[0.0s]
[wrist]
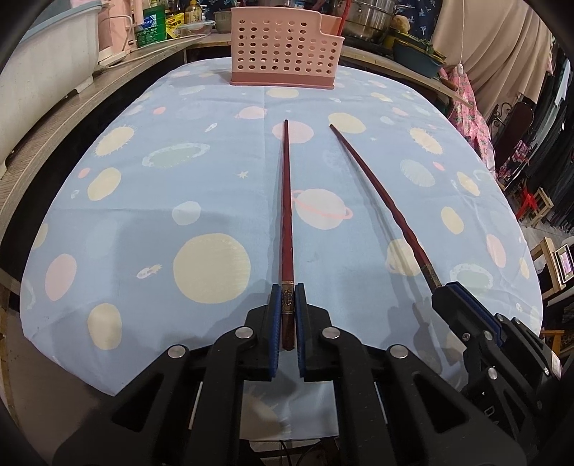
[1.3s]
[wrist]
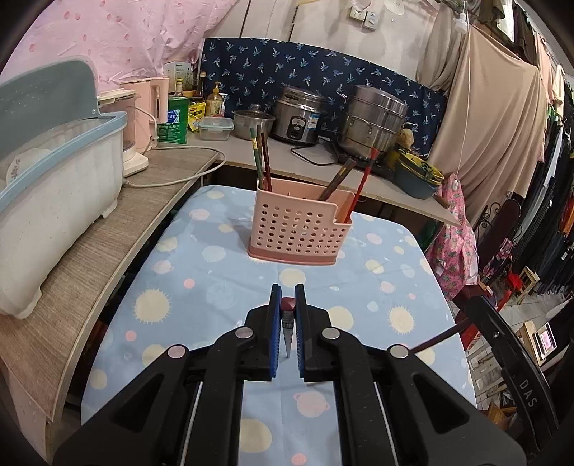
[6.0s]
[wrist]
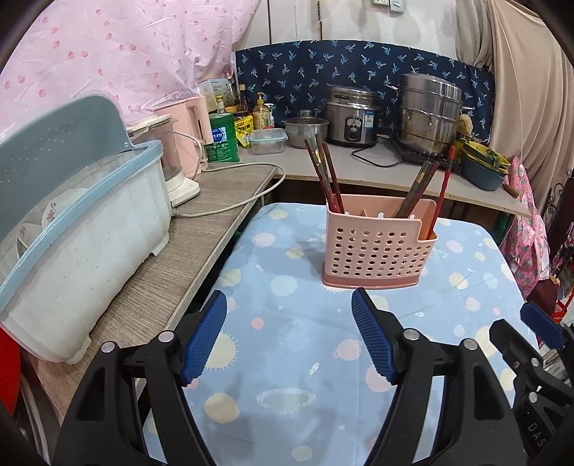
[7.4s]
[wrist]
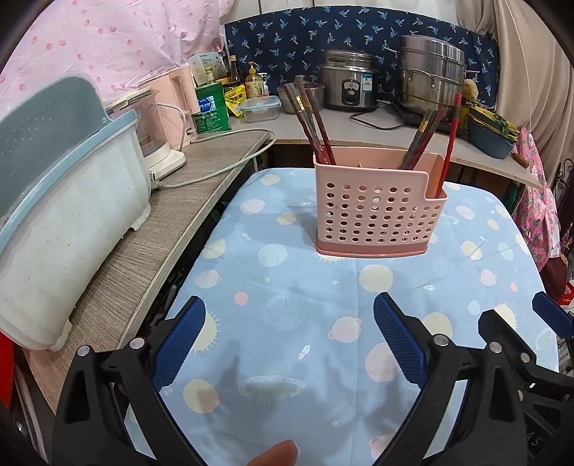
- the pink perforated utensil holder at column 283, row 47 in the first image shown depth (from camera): 25.6 cm
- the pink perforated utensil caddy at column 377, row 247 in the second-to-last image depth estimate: 30.7 cm
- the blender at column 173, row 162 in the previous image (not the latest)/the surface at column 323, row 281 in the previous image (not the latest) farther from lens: The blender at column 173, row 162 in the previous image (not the latest)
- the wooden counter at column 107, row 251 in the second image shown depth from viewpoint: 27.2 cm
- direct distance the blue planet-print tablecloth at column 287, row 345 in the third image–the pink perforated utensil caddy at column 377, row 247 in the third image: 19.3 cm
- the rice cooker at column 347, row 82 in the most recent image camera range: 66.3 cm
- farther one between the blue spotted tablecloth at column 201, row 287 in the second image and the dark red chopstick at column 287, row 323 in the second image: The blue spotted tablecloth
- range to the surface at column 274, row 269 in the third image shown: 40.8 cm
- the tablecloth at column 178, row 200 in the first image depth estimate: 16.5 cm
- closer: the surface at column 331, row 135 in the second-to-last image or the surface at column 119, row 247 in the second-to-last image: The surface at column 119, row 247 in the second-to-last image
